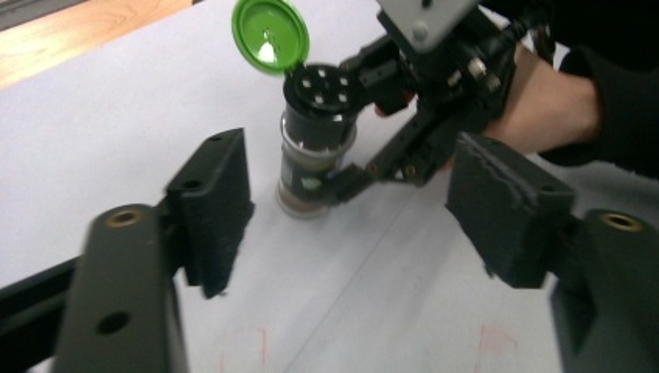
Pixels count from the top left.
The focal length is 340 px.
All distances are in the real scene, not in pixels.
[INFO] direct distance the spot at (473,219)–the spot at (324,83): 9.7 centimetres
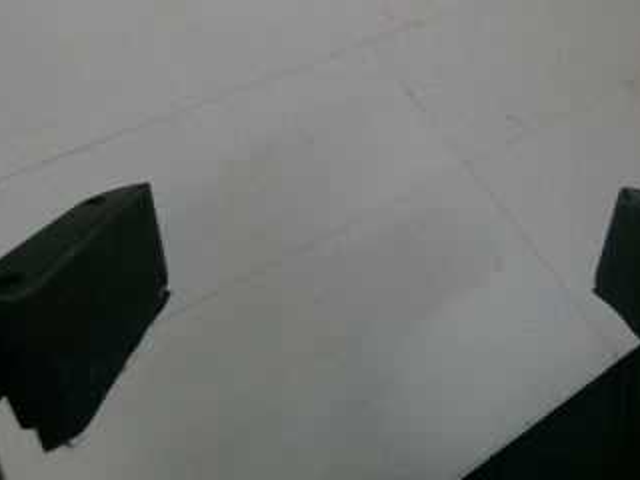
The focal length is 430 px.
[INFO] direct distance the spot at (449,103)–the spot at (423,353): 13.1 centimetres
